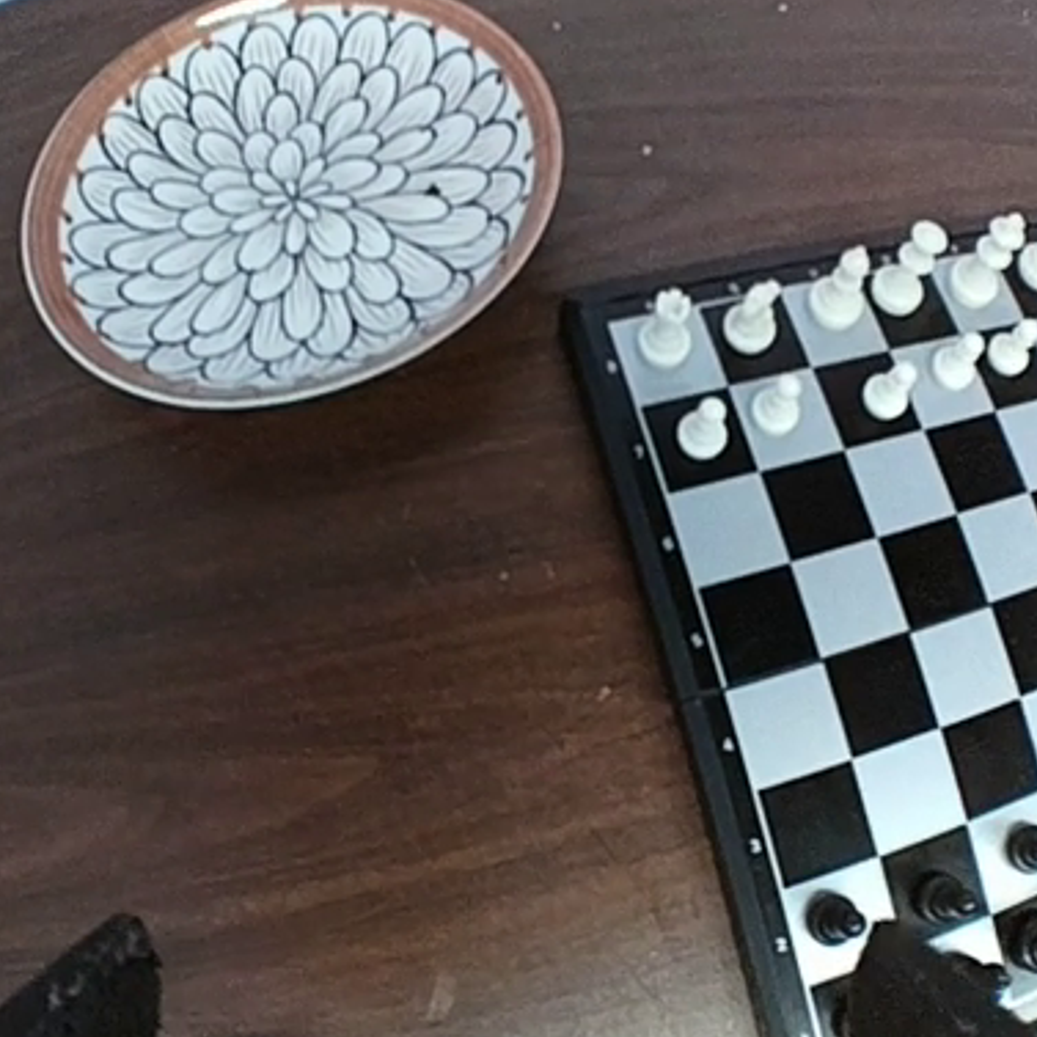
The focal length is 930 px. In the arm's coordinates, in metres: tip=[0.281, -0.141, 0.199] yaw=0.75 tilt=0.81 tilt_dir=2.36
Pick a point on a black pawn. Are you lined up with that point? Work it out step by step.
Black pawn: at (1032, 845)
Spot straight below the gripper: (528, 900)
Error right in the picture ≈ 0.159 m
Error up in the picture ≈ 0.006 m
Picture right, in the arm's axes = (cos(yaw), sin(yaw)) = (cos(0.75), sin(0.75)) = (0.732, 0.682)
Picture up, in the arm's axes = (-sin(yaw), cos(yaw)) = (-0.682, 0.732)
Move = error right × picture right + error up × picture up = 0.159 × (0.732, 0.682) + 0.006 × (-0.682, 0.732) = (0.112, 0.113) m
Target = tip + move = (0.281, -0.141) + (0.112, 0.113) = (0.393, -0.028) m
Length of the move = √(0.112² + 0.113²) = 0.159 m
Lined up (within 0.02 m)? 0.159 ≥ 0.02, so no
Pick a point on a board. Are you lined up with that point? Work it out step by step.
Board: at (942, 623)
Spot straight below the gripper: (528, 900)
Error right in the picture ≈ 0.133 m
Error up in the picture ≈ 0.081 m
Picture right, in the arm's axes = (cos(yaw), sin(yaw)) = (cos(0.75), sin(0.75)) = (0.732, 0.682)
Picture up, in the arm's axes = (-sin(yaw), cos(yaw)) = (-0.682, 0.732)
Move = error right × picture right + error up × picture up = 0.133 × (0.732, 0.682) + 0.081 × (-0.682, 0.732) = (0.042, 0.150) m
Target = tip + move = (0.281, -0.141) + (0.042, 0.150) = (0.323, 0.009) m
Length of the move = √(0.042² + 0.150²) = 0.156 m
Lined up (within 0.02 m)? 0.156 ≥ 0.02, so no
